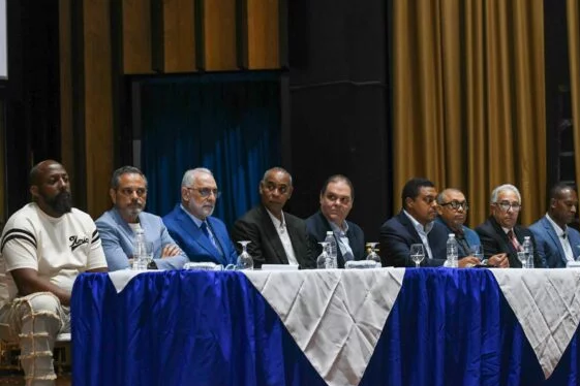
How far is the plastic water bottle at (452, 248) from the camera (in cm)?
773.9
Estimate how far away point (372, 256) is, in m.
7.386
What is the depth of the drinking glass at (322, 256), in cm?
728.7
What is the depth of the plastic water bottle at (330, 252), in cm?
730.8
